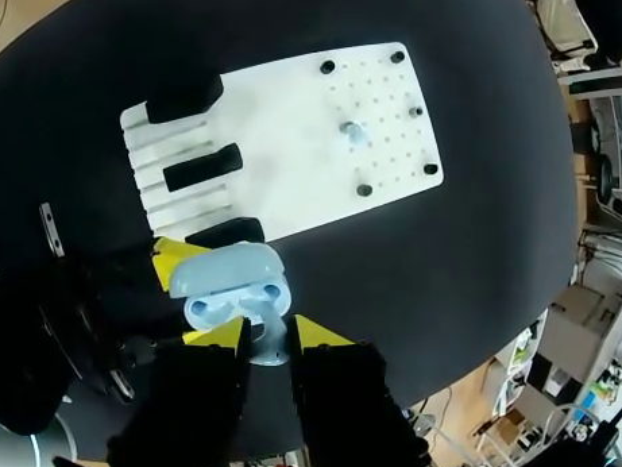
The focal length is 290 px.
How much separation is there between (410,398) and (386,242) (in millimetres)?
262

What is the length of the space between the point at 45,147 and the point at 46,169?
2.4cm

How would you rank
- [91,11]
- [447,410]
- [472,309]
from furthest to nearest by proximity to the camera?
[447,410], [472,309], [91,11]

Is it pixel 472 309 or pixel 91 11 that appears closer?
pixel 91 11

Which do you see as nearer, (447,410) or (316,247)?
(316,247)

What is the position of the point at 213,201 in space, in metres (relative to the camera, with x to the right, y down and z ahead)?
(-0.085, -0.028, 0.240)

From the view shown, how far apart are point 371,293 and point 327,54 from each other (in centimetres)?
24.7

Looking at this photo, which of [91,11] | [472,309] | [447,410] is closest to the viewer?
[91,11]

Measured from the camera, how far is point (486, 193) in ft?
1.026

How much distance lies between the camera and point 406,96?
0.258m

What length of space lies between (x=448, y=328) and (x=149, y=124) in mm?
423

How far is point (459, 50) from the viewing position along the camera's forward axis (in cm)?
26.7

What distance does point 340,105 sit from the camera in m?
0.246

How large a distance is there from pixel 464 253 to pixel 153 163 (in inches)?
14.09

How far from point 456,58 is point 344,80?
0.546 ft

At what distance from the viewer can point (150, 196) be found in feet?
0.738

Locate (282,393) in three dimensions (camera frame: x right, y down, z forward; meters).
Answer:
(-0.030, 0.194, 0.306)

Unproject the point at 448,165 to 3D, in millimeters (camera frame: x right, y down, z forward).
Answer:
(158, -74, 291)

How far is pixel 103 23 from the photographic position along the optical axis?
17.4 cm

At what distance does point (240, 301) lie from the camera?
0.399ft

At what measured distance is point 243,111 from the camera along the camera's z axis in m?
0.228

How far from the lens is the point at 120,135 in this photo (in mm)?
210

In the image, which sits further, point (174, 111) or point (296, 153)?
point (296, 153)
